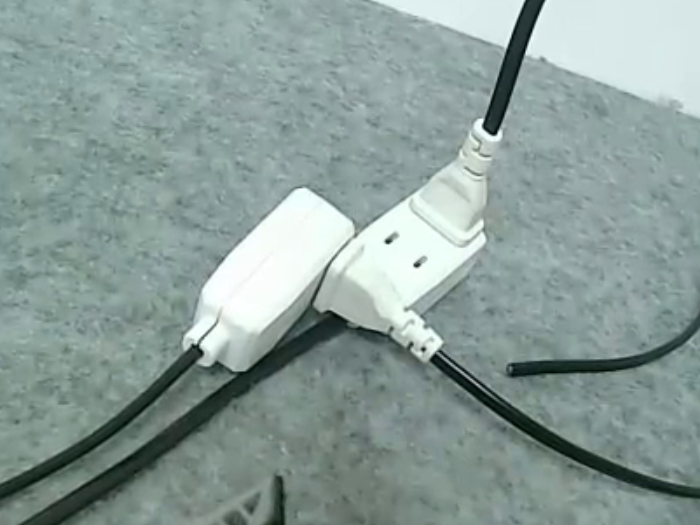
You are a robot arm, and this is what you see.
How long would the plug near (260, 286) be if I held it up to a ruler in m? Format: JSON
Answer:
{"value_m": 0.057}
With the gripper opened to 0.01 meters, will the plug near (260, 286) fit between the fingers? Format: JSON
Answer:
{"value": false}
